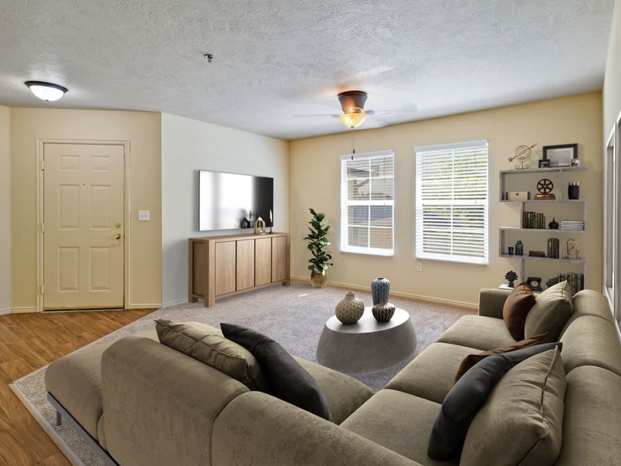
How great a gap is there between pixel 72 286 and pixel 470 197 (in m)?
5.04

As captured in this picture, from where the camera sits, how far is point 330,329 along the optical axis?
2.80 m

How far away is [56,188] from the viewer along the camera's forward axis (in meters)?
4.52

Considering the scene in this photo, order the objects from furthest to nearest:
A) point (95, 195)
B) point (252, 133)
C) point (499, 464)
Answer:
point (252, 133), point (95, 195), point (499, 464)

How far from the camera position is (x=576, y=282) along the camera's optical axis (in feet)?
12.6

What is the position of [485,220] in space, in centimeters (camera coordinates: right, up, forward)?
(213, 15, 455)

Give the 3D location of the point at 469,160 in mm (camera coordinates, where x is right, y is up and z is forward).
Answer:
(1975, 907, 4641)

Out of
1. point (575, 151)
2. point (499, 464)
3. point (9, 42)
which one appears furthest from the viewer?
point (575, 151)

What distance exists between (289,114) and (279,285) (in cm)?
268

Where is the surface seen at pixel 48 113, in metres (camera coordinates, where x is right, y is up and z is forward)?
(-3.11, 1.41, 4.46)

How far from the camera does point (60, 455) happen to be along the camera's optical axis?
75.8 inches

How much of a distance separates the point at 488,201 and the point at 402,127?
154 cm

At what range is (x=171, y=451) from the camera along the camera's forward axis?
123 cm

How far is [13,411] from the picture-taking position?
91.5 inches

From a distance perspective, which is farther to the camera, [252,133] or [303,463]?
[252,133]

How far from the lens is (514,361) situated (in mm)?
1252

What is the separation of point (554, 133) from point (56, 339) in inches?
218

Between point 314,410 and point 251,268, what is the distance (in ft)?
13.7

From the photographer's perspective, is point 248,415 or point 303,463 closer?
point 303,463

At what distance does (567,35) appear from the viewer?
2622 millimetres

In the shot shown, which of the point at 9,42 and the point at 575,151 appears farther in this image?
the point at 575,151

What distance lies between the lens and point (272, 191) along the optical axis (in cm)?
610

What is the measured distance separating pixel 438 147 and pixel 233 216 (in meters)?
3.00
